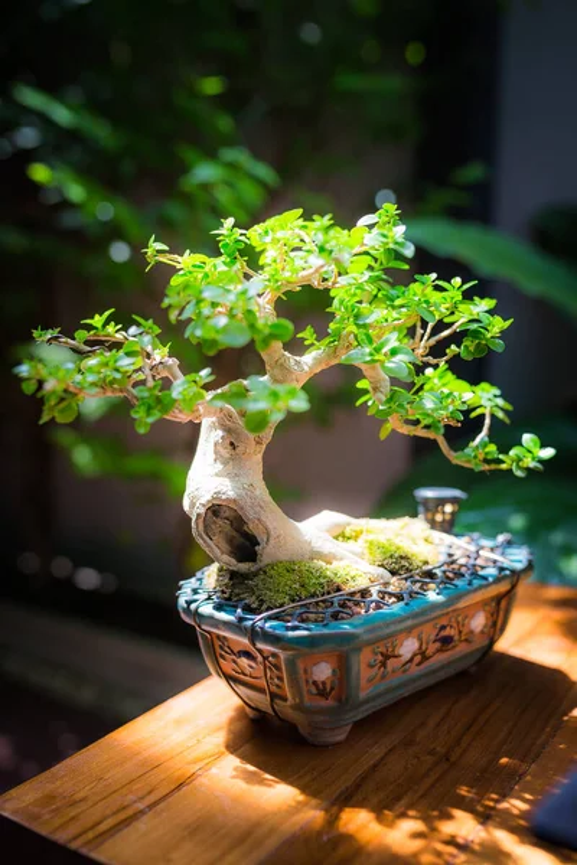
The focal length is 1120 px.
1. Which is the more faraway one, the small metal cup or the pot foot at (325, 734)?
The small metal cup.
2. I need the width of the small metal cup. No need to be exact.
4 centimeters.
